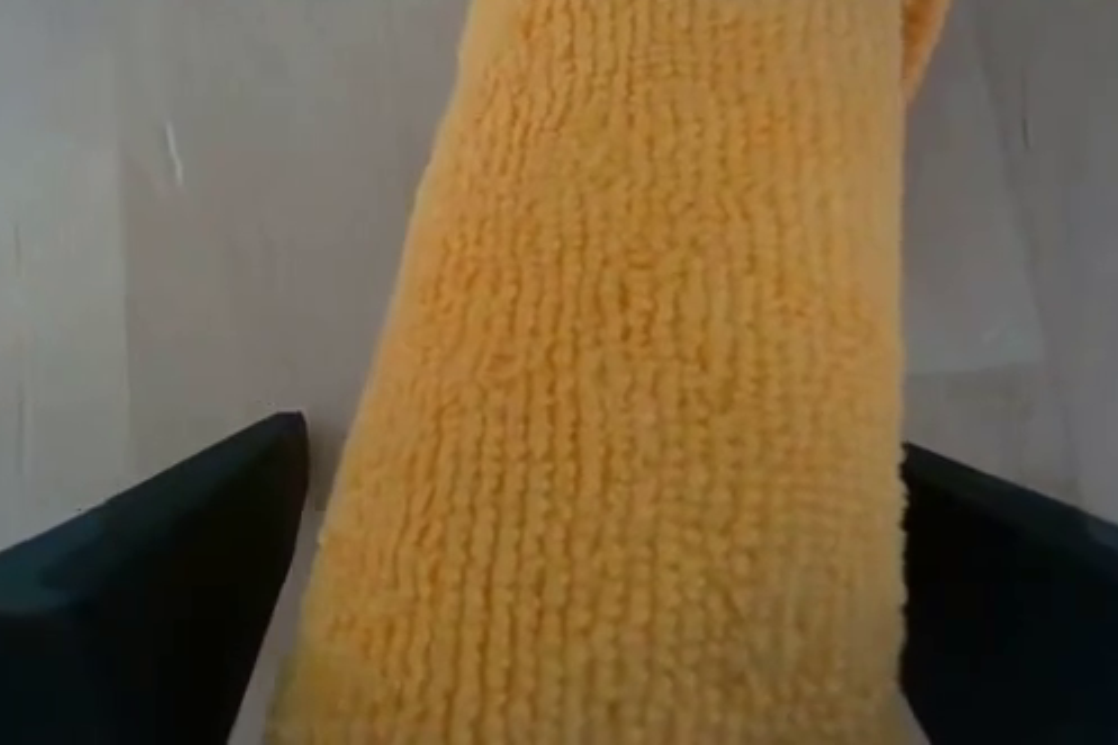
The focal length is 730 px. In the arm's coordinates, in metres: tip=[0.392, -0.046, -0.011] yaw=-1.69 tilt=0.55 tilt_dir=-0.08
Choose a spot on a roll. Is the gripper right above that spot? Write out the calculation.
Roll: at (660, 273)
Going straight down, the gripper lands at: (541, 465)
Gap right in the picture: about 0.010 m
Gap up in the picture: about 0.018 m
Picture right, in the arm's axes = (cos(yaw), sin(yaw)) = (cos(-1.69), sin(-1.69)) = (-0.119, -0.993)
Picture up, in the arm's axes = (-sin(yaw), cos(yaw)) = (0.993, -0.119)
Move = gap right * picture right + gap up * picture up = 0.010 * (-0.119, -0.993) + 0.018 * (0.993, -0.119) = (0.017, -0.012) m
Target = tip + move = (0.392, -0.046) + (0.017, -0.012) = (0.409, -0.058) m
Distance to move = sqrt(0.017^2 + (-0.012)^2) = 0.021 m
Lined up (within 0.02 m)? 0.021 >= 0.02, so no
